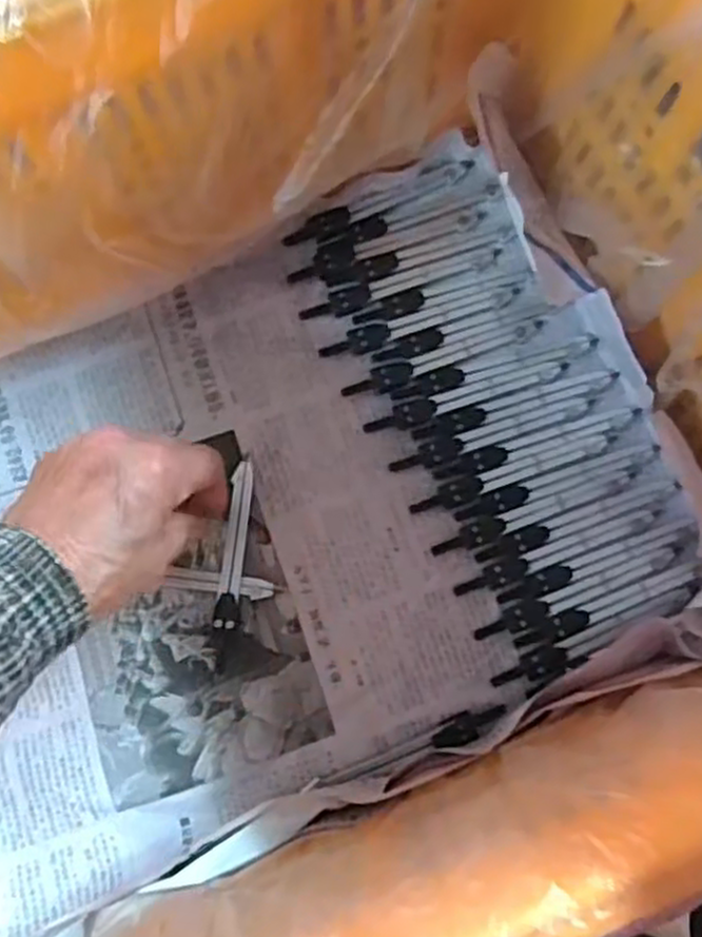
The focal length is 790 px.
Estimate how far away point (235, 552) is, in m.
0.42
